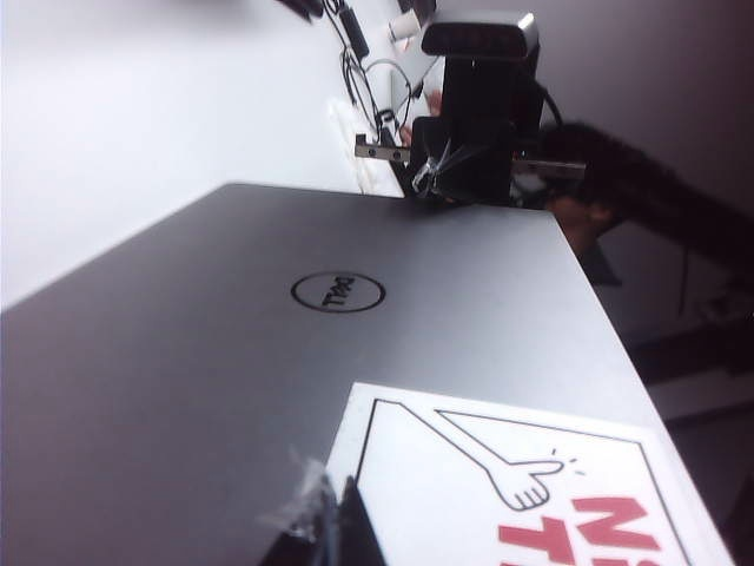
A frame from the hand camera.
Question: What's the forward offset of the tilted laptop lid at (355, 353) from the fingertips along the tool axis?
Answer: approximately 7.0 cm

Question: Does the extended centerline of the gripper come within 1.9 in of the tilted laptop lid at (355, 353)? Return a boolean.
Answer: true

